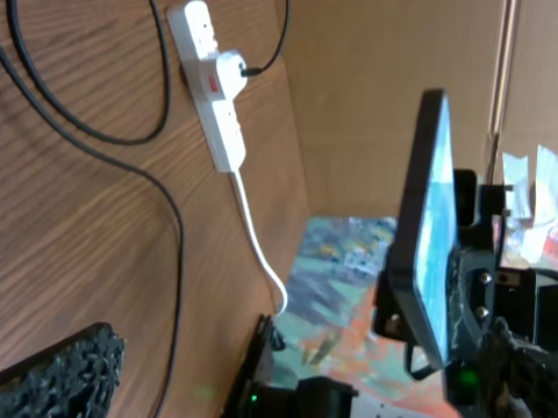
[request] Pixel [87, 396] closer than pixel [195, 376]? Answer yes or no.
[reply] Yes.
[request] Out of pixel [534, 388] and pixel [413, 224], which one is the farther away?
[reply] Pixel [413, 224].
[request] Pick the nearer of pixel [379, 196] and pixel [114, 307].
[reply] Pixel [114, 307].
